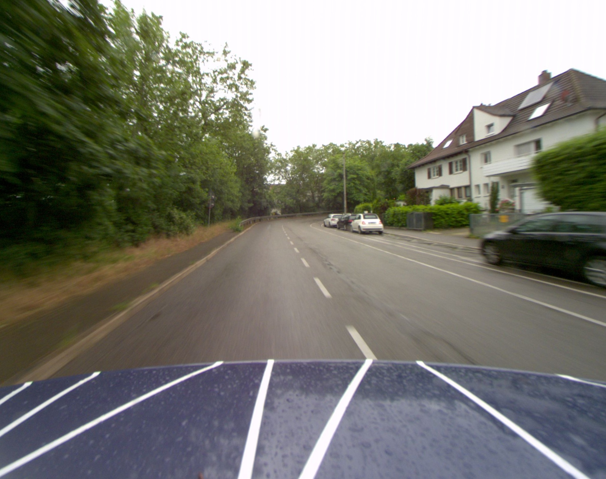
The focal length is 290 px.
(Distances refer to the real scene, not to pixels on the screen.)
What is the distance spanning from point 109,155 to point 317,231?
65.5 ft

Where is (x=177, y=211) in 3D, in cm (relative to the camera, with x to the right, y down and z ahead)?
(-784, -176, 1719)

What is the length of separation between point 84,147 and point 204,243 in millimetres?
10526

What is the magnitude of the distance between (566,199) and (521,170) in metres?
14.8

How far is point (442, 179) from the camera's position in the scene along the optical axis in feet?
109

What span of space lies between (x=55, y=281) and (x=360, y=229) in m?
18.2

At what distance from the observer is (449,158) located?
3163cm

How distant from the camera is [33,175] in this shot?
19.5ft

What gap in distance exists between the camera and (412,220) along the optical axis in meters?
22.3

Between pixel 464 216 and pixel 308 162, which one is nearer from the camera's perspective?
pixel 464 216

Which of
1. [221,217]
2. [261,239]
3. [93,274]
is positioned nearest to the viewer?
[93,274]

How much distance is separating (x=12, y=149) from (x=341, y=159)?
4391 centimetres

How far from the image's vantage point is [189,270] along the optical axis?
26.1 feet

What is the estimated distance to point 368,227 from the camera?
68.6 feet

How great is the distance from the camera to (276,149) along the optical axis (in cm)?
4944

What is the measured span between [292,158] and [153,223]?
5692 centimetres

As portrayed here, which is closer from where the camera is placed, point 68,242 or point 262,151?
point 68,242

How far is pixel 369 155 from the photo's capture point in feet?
231

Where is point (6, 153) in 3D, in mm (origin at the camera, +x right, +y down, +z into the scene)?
(-5076, -1441, 4324)

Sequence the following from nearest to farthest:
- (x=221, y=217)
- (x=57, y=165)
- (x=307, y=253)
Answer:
(x=57, y=165) < (x=307, y=253) < (x=221, y=217)

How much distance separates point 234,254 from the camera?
11.7m

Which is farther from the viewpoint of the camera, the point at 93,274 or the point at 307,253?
the point at 307,253

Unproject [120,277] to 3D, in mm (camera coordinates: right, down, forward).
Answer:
(-4489, 924, 6746)
